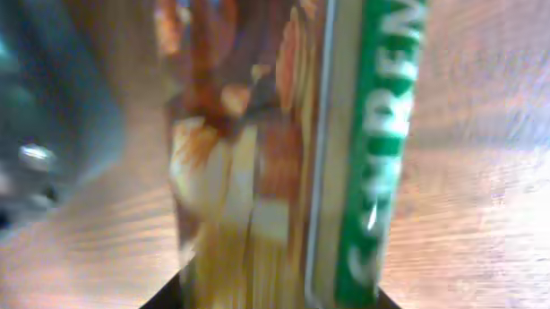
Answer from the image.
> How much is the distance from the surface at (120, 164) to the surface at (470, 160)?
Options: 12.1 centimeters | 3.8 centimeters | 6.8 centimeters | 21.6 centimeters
21.6 centimeters
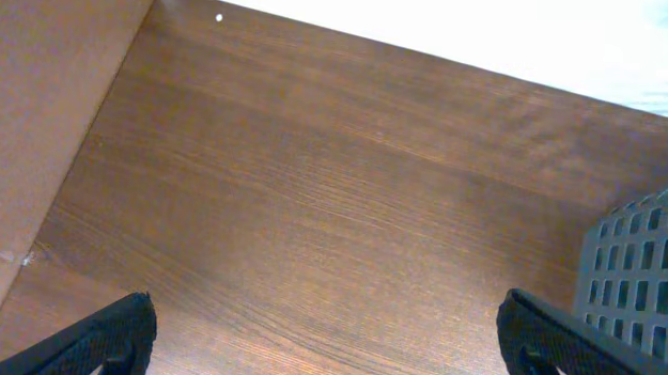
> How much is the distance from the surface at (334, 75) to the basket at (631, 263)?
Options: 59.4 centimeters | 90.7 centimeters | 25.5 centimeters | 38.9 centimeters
38.9 centimeters
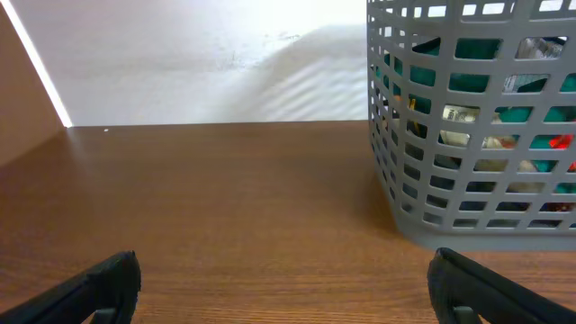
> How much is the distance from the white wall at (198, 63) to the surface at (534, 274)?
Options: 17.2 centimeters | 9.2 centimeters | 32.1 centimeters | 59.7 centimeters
59.7 centimeters
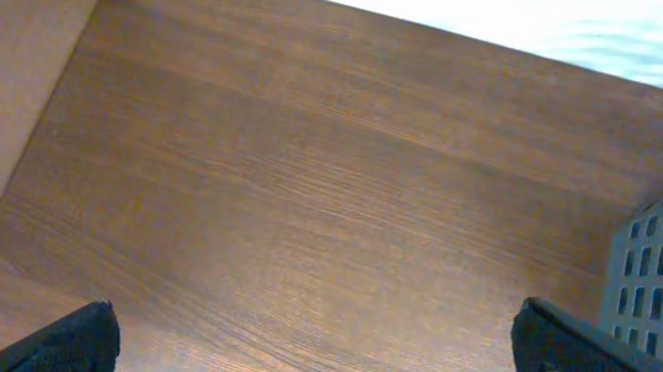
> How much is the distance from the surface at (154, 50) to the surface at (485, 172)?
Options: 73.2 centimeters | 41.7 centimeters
41.7 centimeters
